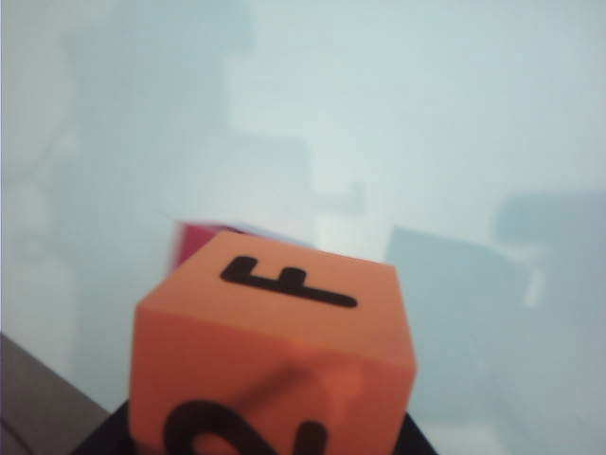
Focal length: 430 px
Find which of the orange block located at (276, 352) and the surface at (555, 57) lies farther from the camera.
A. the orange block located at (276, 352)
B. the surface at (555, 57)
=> B
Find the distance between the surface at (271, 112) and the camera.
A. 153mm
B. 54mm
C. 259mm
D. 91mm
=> C
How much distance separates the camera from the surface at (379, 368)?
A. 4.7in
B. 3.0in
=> B
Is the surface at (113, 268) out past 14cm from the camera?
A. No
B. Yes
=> B
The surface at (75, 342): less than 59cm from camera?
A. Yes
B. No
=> A
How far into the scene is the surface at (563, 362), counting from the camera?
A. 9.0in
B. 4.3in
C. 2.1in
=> A
